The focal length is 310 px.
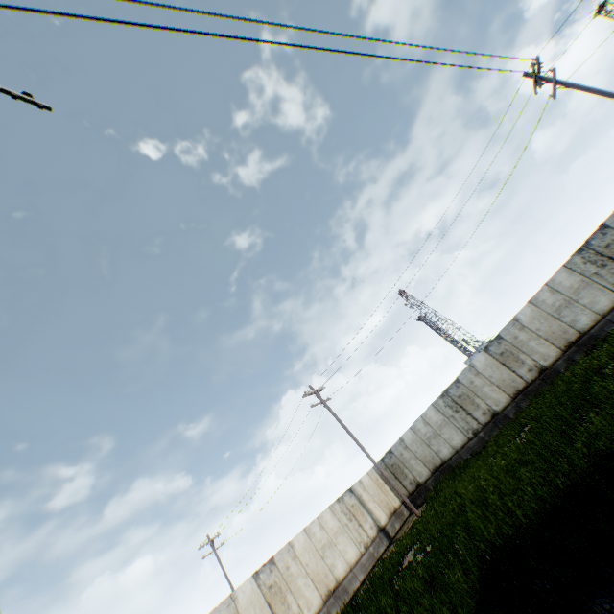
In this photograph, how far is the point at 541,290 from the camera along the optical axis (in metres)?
16.9

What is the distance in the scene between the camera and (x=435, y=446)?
2041 centimetres

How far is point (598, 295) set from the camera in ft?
50.8

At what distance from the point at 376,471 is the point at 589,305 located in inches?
674

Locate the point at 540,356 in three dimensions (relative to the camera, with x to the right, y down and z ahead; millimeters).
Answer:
(12865, 2721, 16906)

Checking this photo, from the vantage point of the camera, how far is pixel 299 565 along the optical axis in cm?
1527

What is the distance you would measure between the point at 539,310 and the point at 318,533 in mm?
17413

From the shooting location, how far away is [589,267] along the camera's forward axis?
617 inches

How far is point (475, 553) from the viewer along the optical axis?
735cm

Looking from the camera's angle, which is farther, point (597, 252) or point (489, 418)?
point (489, 418)

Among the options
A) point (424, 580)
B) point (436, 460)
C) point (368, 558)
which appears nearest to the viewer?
point (424, 580)

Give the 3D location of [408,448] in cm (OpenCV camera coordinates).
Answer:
(710, 992, 2153)

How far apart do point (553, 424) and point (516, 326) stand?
874 centimetres

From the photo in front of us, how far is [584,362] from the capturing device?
13.4 m

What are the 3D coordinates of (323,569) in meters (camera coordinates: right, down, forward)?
(0.86, 13.39, 15.66)

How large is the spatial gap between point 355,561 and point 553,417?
13114 mm

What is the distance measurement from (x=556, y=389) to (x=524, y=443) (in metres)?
4.23

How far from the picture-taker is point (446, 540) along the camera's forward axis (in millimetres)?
9055

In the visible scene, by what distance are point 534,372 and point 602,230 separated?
26.1 feet

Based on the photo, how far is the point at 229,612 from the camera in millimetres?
12547

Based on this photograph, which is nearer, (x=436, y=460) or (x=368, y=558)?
(x=368, y=558)

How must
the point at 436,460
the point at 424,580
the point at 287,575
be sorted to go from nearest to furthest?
the point at 424,580
the point at 287,575
the point at 436,460

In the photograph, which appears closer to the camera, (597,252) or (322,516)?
(597,252)
